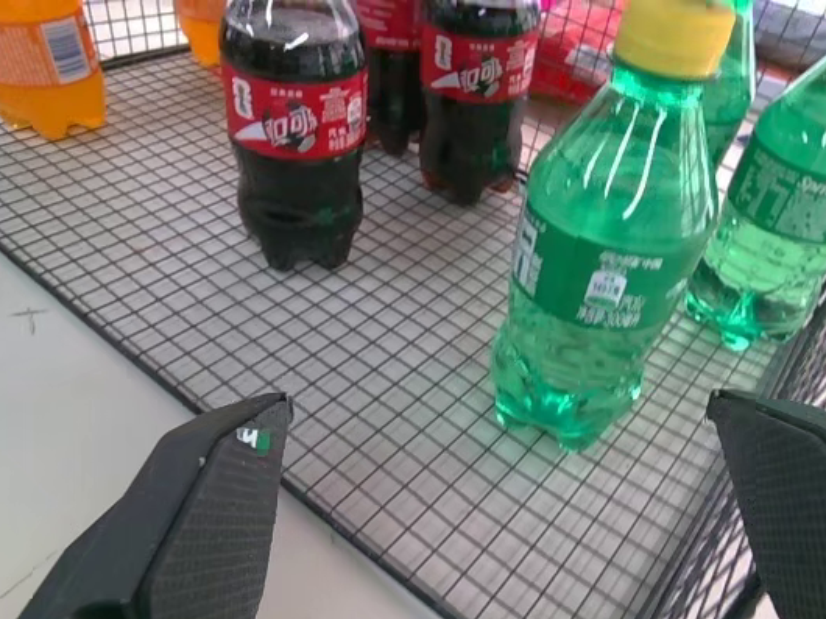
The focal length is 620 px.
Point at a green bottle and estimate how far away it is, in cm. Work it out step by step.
Pixel: (605, 248)
Edge pixels: (526, 196), (708, 238)
Size in pixels = √((708 − 526)² + (238 − 196)²) = 187 px
Real size ≈ 5.9 cm
Depth = focal length × real size / size in pixels = 620 × 5.9 / 187 = 19.6 cm
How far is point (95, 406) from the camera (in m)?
0.249
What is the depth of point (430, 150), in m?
0.359
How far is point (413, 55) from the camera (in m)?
0.358
